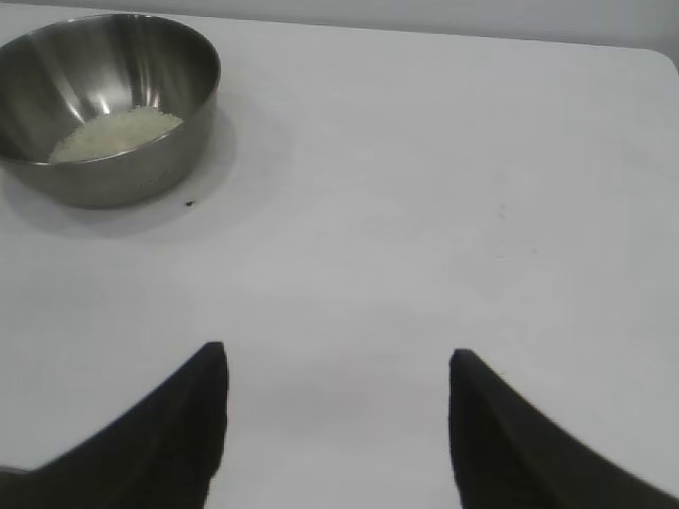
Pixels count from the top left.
I want to know how far point column 615, row 276 is from point column 394, row 234. I need it in inches. Use a full sentence.
The direct distance between point column 615, row 276 and point column 394, row 234 works out to 6.1 inches.
What is the depth value of point column 416, row 77 (inches)? Use a full sentence.
From where the picture was taken, point column 416, row 77 is about 20.7 inches away.
Looking at this photo, what's the depth of point column 615, row 276 (inches)? Use a full sentence.
The depth of point column 615, row 276 is 15.0 inches.
Figure out the depth difference between point column 587, row 340 and the closer point column 87, row 460
I need it in inches. Use a full sentence.
Point column 587, row 340 is more remote from the camera than point column 87, row 460 by 11.0 inches.
